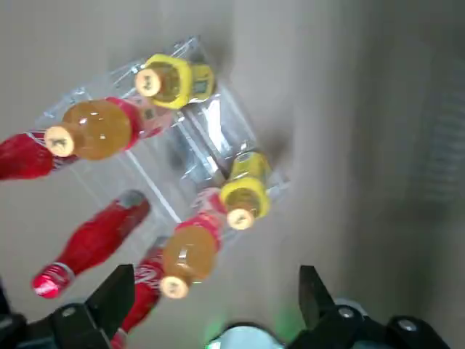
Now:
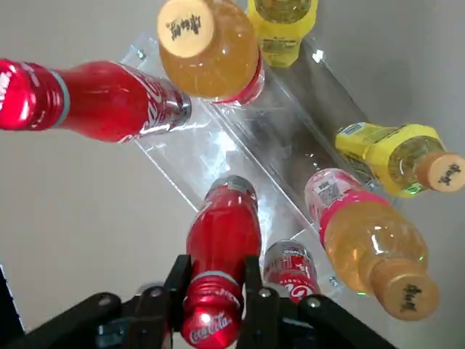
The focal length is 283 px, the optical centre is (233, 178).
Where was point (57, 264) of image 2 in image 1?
[20, 219]
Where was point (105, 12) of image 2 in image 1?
[64, 29]
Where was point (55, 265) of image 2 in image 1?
[18, 219]
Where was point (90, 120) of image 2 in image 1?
[9, 177]
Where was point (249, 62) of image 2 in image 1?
[119, 140]
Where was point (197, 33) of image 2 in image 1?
[64, 146]
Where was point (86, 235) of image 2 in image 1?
[44, 201]
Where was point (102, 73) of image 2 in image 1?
[20, 148]
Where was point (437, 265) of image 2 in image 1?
[301, 261]
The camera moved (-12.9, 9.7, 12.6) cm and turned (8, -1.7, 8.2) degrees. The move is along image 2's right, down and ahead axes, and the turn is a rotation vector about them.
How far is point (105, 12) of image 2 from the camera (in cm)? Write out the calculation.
Match in image 1: (64, 29)
Lens distortion: small
With the camera's turn undone = (64, 29) rotated by (-8, 1.7, -8.2) degrees = (69, 101)
Shift in y = 101 − 12 = 89 px
Pixels from centre = 101 − 178 = -77 px
Depth = (focal length × move down − pixels from centre × move ahead) ÷ shift = (283 × 9.7 − (-77) × 12.6) ÷ 89 = (2745.1 − (-970.2)) ÷ 89 = 3715.3 ÷ 89 = 41.7 cm
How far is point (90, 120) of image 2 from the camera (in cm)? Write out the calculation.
Match in image 1: (9, 177)
Lens distortion: small
With the camera's turn undone = (9, 177) rotated by (-8, 1.7, -8.2) degrees = (24, 248)
Shift in y = 248 − 120 = 128 px
Pixels from centre = 248 − 178 = 70 px
Depth = (focal length × move down − pixels from centre × move ahead) ÷ shift = (283 × 9.7 − 70 × 12.6) ÷ 128 = (2745.1 − 882) ÷ 128 = 1863.1 ÷ 128 = 14.6 cm
